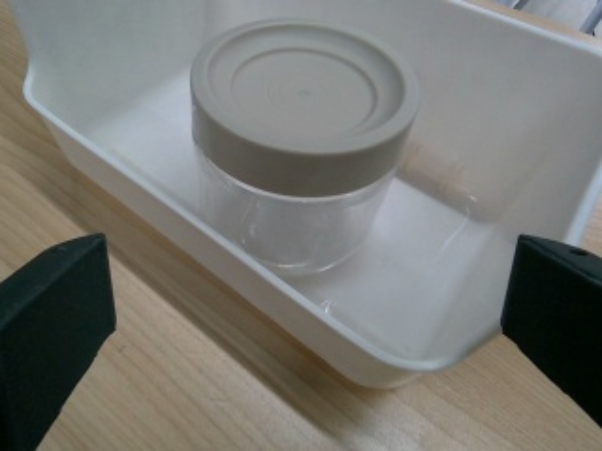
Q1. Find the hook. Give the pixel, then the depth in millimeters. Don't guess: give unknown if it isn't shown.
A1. unknown

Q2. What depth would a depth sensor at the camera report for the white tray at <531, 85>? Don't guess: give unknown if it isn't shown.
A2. 186mm

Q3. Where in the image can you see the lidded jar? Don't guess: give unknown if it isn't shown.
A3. <300, 141>

